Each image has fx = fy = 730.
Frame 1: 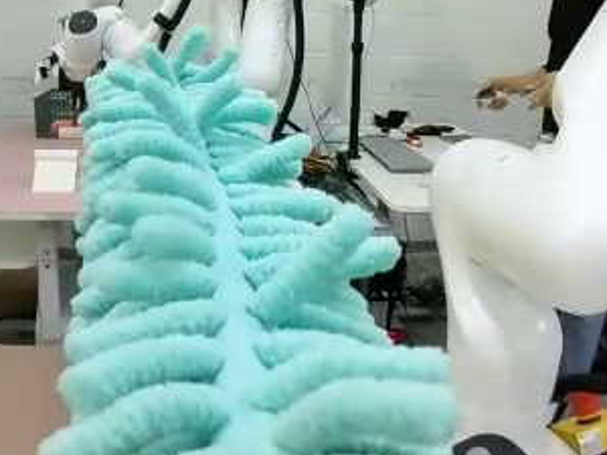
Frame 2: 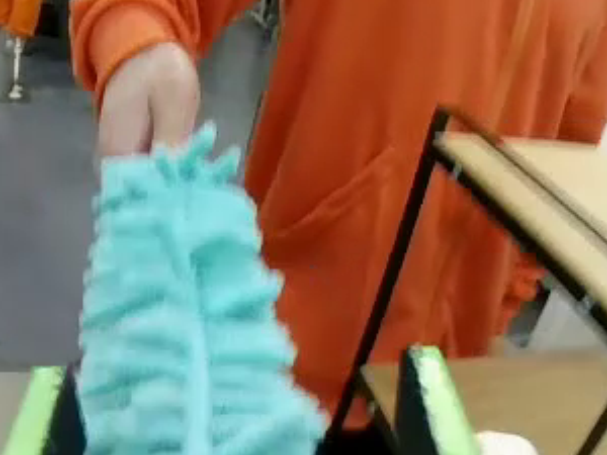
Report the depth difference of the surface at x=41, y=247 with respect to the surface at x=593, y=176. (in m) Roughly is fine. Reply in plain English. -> The front-to-back separation from the surface at x=593, y=176 back to the surface at x=41, y=247 is 2.0 metres.
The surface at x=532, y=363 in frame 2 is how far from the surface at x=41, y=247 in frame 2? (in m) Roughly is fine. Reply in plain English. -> Going straight from the surface at x=41, y=247 in frame 2 to the surface at x=532, y=363 in frame 2 covers 2.2 metres.
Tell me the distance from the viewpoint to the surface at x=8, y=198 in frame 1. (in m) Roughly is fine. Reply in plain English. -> The camera is separated from the surface at x=8, y=198 in frame 1 by 1.6 metres.
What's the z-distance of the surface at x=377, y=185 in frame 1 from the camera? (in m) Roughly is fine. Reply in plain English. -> From where the picture was taken, the surface at x=377, y=185 in frame 1 is about 1.9 metres away.
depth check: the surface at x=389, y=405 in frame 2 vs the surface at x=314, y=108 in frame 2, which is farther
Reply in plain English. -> Of the surface at x=389, y=405 in frame 2 and the surface at x=314, y=108 in frame 2, the camera is farther from the surface at x=314, y=108 in frame 2.
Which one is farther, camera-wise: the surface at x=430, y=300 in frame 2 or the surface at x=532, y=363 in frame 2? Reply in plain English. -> Checking the surface at x=430, y=300 in frame 2 against the surface at x=532, y=363 in frame 2, the farther from the camera turns out to be the surface at x=430, y=300 in frame 2.
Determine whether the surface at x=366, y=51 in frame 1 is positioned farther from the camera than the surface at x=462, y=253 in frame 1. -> Yes.
